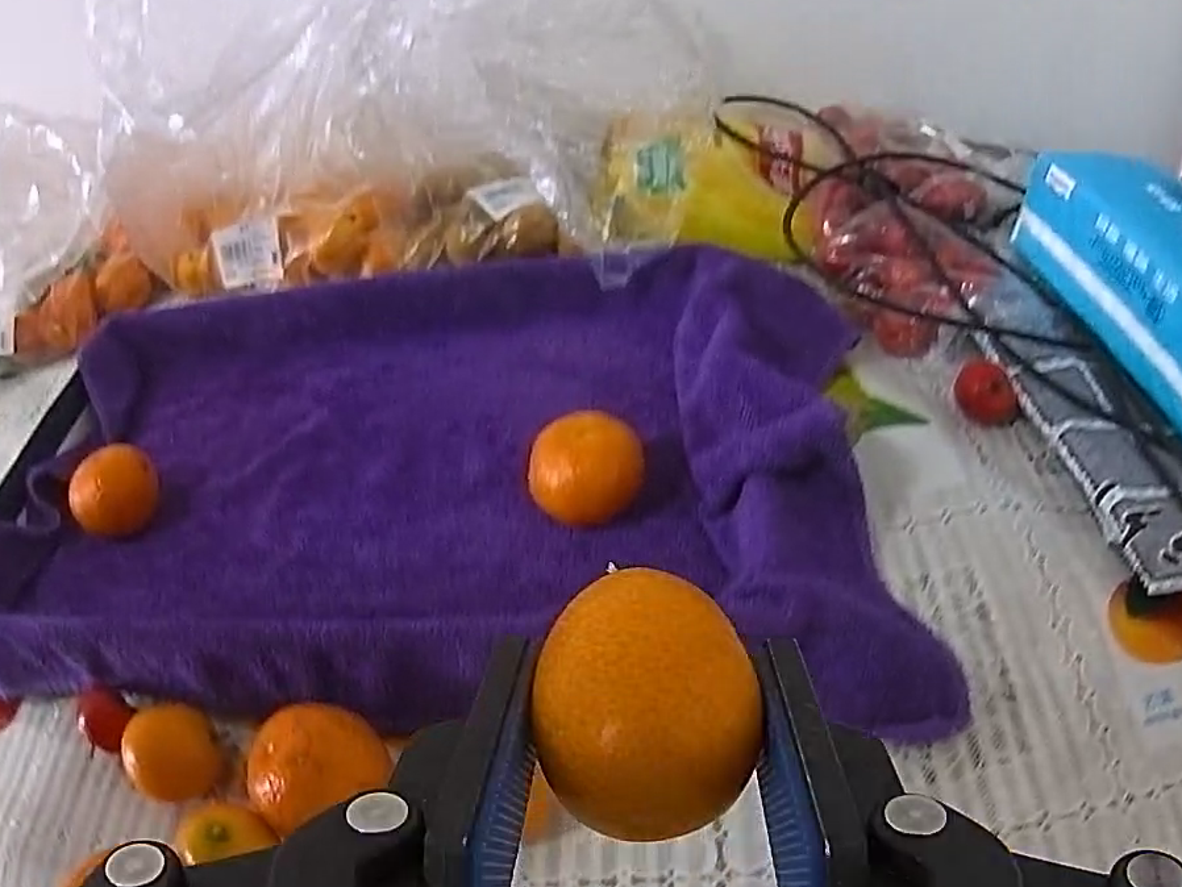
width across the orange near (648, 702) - 2.9 cm
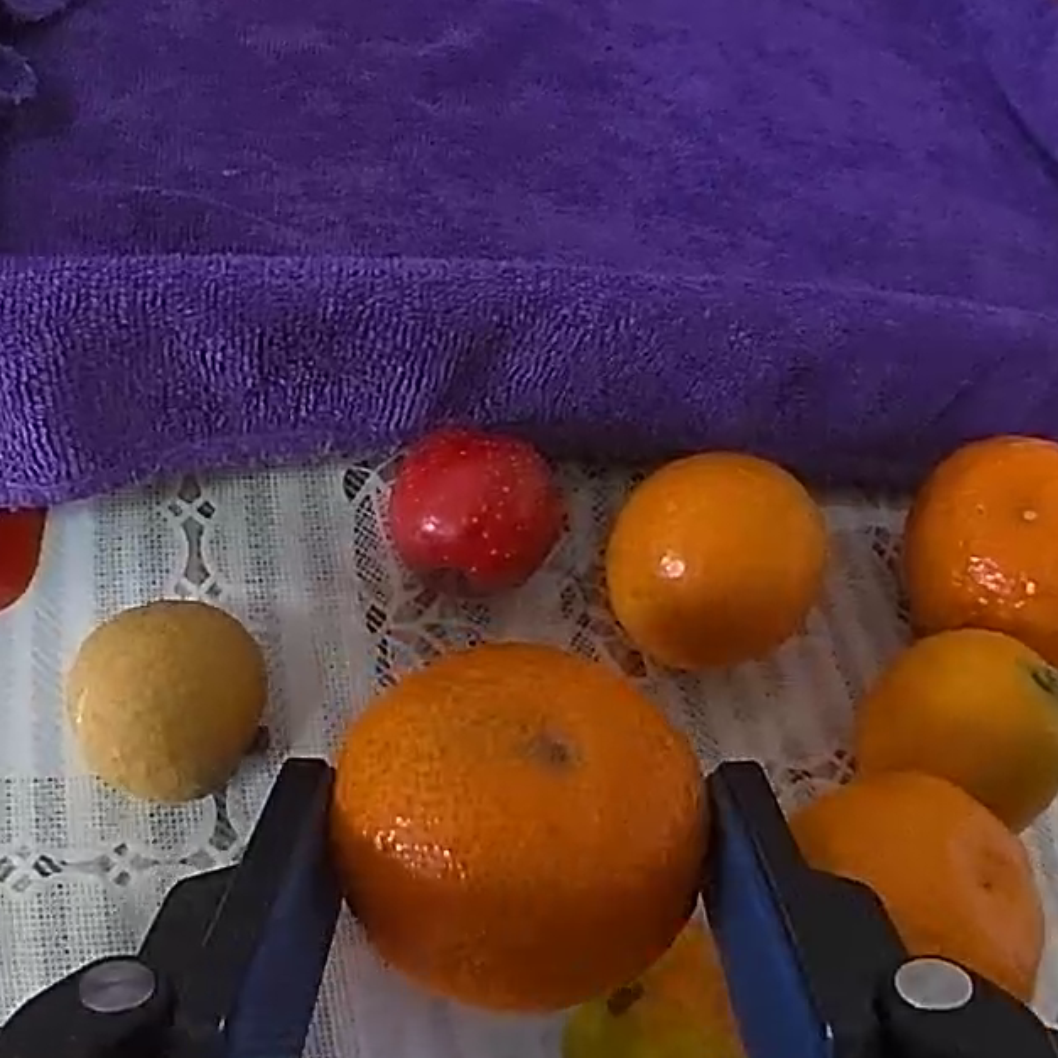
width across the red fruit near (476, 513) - 2.4 cm
